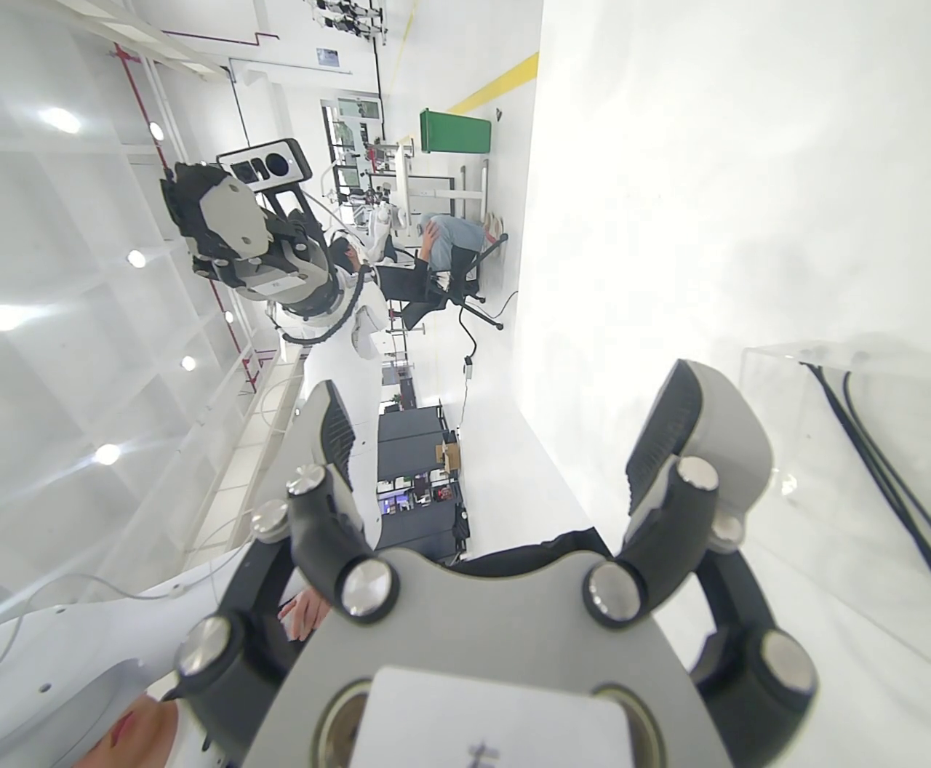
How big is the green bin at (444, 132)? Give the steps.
Actual size ≈ 48.4 cm
Edges: (420, 130), (490, 132)
Size in the image = √((490 − 420)² + (132 − 130)²) = 70 px
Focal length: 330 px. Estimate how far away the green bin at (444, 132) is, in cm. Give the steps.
Distance from the camera = focal length × actual size ÷ size in the image = 330 × 48.4 ÷ 70 = 228.2 cm
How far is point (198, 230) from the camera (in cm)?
19.7
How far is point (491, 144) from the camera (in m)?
2.332
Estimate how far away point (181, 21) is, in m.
4.721
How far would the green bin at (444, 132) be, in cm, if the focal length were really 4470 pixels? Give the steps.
Distance from the camera = focal length × actual size ÷ size in the image = 4470 × 48.4 ÷ 70 = 3090.7 cm
